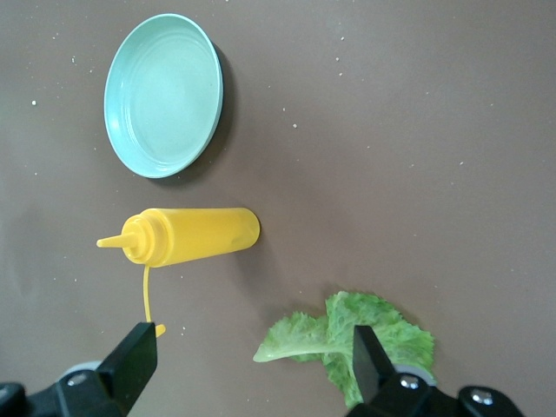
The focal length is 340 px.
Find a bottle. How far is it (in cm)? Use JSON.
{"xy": [159, 236], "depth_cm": 25.7}
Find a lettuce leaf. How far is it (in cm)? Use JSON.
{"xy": [301, 338], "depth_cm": 33.6}
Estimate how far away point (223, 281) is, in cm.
40.8
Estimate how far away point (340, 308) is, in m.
0.330
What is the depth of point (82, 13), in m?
0.477
